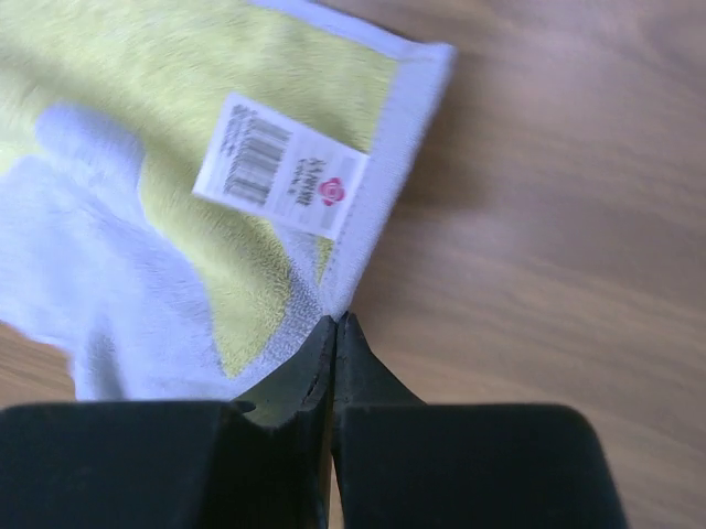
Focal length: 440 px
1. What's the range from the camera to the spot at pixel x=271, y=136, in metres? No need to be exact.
0.16 metres
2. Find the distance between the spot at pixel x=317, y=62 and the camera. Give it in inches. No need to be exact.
6 inches
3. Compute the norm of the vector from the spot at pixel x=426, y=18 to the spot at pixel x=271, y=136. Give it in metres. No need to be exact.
0.07 metres
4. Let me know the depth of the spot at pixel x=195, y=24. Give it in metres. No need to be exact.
0.16 metres
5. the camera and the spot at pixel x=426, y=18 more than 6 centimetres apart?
Yes
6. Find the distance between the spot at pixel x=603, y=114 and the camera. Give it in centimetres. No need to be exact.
15 centimetres
